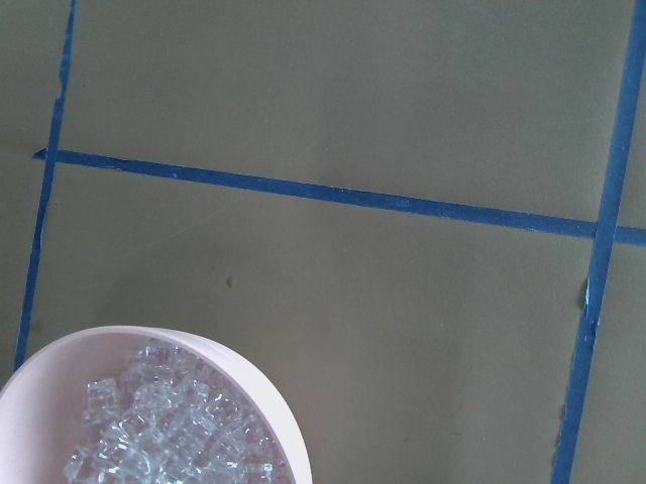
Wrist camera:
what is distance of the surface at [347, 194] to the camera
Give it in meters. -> 0.317 meters
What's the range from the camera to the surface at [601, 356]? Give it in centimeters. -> 27.9 centimeters
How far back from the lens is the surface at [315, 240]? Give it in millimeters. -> 322 millimeters
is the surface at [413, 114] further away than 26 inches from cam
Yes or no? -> no
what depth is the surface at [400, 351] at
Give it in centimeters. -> 30.8 centimeters
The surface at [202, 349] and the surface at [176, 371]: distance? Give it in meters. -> 0.071 meters
